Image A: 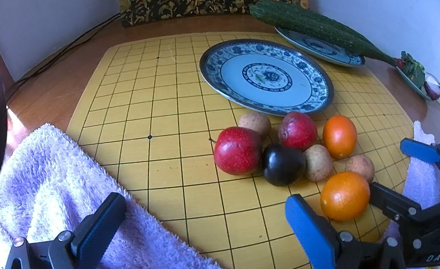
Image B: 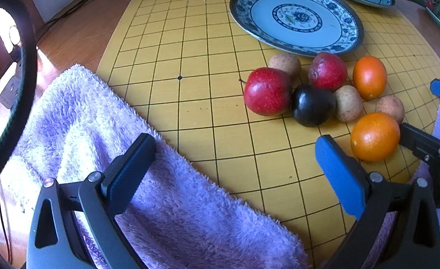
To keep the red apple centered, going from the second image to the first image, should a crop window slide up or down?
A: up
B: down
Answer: B
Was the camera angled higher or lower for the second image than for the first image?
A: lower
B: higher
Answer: A
